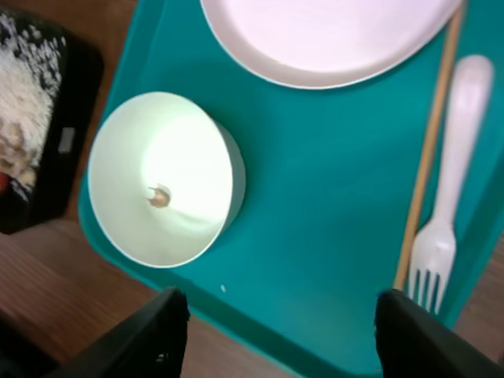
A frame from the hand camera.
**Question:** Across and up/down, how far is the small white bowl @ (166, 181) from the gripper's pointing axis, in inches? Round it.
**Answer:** The alignment correction needed for the small white bowl @ (166, 181) in the tool frame is 4 in to the left and 2 in down.

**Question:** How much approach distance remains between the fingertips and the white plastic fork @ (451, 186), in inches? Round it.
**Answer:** Estimated 5 in.

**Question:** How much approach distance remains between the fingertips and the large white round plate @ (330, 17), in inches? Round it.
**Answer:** Estimated 8 in.

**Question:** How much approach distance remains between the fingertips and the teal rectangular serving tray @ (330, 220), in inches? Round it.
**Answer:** Estimated 6 in.

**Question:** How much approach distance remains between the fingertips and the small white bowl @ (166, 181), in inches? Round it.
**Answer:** Estimated 8 in.

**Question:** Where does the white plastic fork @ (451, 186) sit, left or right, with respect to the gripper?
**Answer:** Right, that's it.

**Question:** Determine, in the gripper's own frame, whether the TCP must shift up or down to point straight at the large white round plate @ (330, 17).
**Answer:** It's up.

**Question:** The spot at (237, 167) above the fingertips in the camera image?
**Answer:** Yes.

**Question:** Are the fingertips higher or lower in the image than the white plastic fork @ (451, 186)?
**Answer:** In the image, the fingertips appear lower than the white plastic fork @ (451, 186).

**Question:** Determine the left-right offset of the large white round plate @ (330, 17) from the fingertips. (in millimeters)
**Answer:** Close to 33 mm to the right.

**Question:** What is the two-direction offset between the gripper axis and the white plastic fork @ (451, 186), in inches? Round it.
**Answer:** You'd move 4 in to the right and 1 in down.

